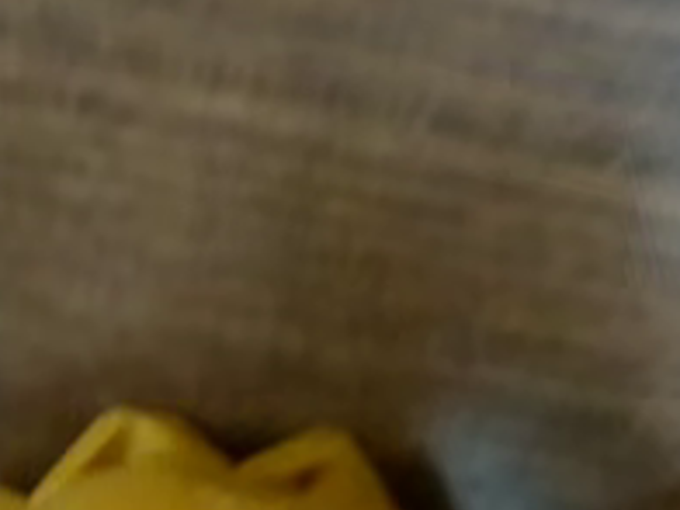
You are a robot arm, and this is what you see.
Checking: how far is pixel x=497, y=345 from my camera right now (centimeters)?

around 8.5 centimeters

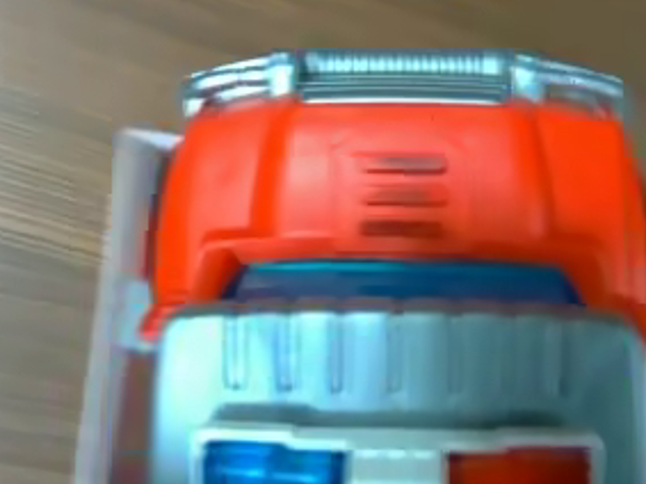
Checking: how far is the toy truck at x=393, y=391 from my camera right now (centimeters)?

around 6.1 centimeters

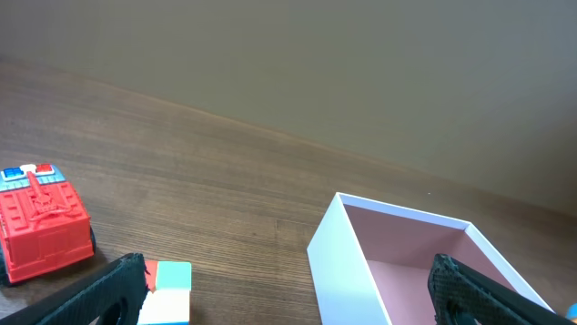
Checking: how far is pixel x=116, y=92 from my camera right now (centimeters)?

around 54.6 centimeters

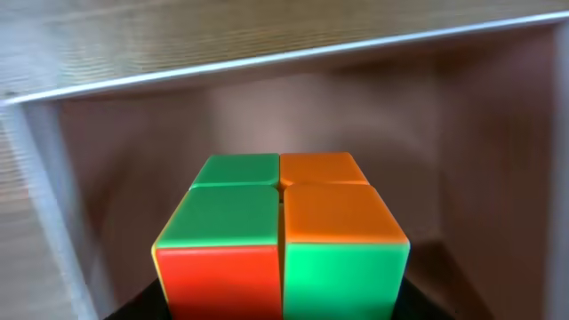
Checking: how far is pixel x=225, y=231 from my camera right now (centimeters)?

around 6.1 centimeters

